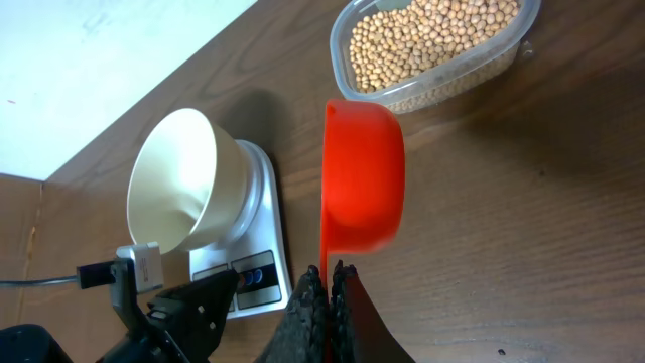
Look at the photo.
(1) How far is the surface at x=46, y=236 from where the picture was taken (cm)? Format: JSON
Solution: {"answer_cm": 81.2}
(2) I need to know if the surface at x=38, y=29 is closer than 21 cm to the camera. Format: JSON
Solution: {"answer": false}
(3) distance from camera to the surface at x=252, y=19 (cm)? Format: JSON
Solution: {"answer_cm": 51.8}
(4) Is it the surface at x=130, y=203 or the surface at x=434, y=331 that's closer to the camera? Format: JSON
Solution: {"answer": "surface at x=434, y=331"}
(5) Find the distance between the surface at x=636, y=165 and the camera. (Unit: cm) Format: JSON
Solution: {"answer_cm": 22.1}
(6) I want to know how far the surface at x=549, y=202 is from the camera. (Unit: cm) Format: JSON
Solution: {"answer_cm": 24.4}
